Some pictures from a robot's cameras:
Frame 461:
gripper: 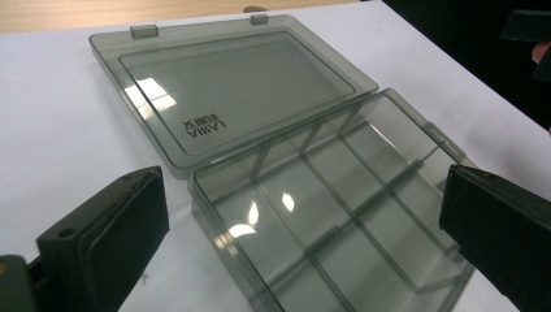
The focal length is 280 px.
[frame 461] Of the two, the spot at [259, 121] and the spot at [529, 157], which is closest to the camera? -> the spot at [259, 121]
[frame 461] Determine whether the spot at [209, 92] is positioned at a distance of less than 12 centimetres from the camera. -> no
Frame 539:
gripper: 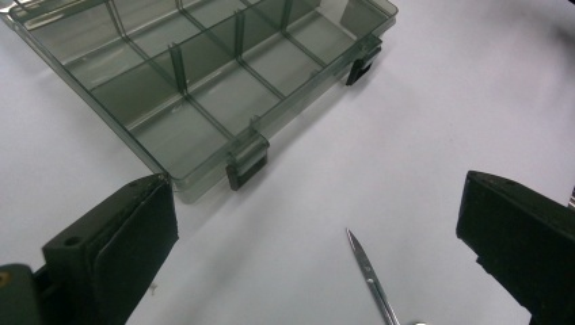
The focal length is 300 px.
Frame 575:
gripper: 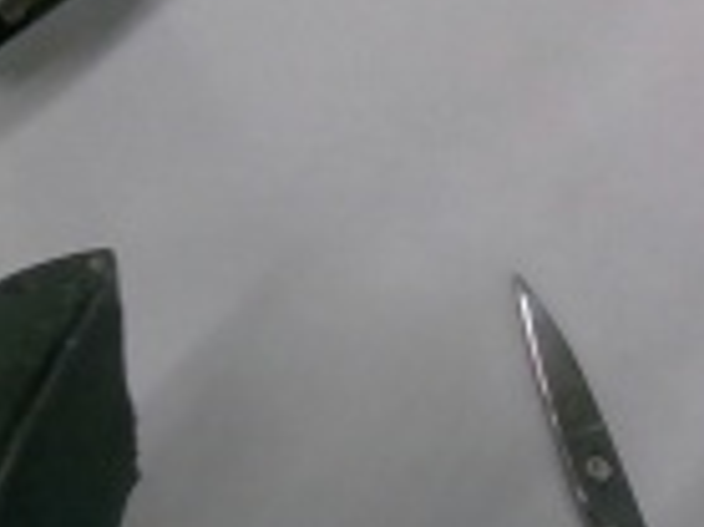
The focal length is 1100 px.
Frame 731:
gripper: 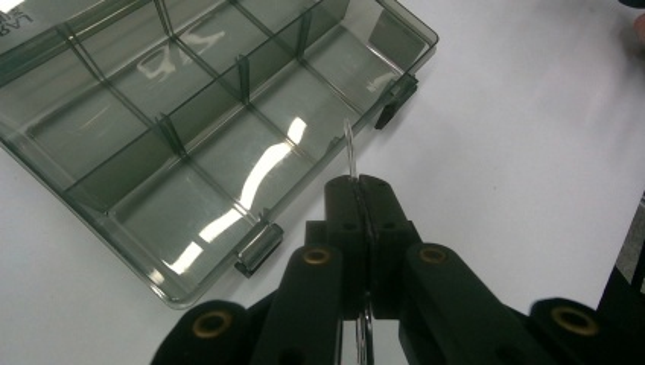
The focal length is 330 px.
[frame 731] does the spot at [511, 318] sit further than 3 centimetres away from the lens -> yes
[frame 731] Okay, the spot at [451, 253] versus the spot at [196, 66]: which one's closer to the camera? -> the spot at [451, 253]
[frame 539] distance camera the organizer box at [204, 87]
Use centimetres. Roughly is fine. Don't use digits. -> twenty centimetres
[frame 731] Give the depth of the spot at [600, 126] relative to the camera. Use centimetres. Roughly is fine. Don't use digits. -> twenty-six centimetres
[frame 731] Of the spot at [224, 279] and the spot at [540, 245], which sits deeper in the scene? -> the spot at [540, 245]
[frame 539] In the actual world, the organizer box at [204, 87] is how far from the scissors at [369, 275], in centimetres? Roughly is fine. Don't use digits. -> sixteen centimetres
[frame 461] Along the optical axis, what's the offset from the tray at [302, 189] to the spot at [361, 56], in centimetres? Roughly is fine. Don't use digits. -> fifteen centimetres
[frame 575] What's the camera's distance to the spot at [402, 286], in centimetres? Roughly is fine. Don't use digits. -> fourteen centimetres
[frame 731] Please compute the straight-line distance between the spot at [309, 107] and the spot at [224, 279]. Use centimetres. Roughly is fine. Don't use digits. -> eleven centimetres
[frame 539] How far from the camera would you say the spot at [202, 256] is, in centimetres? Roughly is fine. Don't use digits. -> sixteen centimetres
